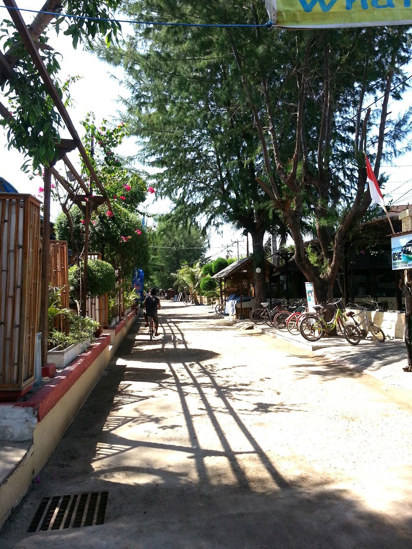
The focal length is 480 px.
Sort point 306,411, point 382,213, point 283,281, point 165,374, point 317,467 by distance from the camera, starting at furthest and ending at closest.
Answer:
point 283,281, point 382,213, point 165,374, point 306,411, point 317,467

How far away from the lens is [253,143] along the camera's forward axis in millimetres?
19547

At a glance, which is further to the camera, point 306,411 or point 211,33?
point 211,33

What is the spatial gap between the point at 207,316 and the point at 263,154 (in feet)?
66.5

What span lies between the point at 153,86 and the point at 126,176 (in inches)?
170

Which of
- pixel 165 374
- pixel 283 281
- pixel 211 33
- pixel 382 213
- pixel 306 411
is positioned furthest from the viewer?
pixel 283 281

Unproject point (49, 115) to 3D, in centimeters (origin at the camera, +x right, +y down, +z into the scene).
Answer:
(-169, -172, 525)

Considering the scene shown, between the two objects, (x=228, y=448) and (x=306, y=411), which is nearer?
(x=228, y=448)

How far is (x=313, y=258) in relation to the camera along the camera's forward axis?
1612 centimetres

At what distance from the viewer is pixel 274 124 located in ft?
46.6

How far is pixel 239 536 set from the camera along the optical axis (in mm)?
3297

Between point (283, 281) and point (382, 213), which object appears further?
point (283, 281)

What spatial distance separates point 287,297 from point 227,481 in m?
19.9

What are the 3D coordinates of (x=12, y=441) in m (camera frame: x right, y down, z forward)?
(-1.67, 1.45, 4.19)

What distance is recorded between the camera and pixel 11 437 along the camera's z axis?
13.8 feet

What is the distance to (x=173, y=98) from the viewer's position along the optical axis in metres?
18.3

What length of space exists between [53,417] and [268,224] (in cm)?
2054

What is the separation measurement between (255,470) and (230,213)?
1976 centimetres

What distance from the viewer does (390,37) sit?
11.9 metres

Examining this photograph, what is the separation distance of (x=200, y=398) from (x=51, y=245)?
3489mm

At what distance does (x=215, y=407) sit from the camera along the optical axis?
7.04 meters

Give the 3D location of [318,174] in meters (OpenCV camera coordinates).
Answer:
(3.47, -3.08, 14.98)

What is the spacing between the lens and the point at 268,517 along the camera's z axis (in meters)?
3.56
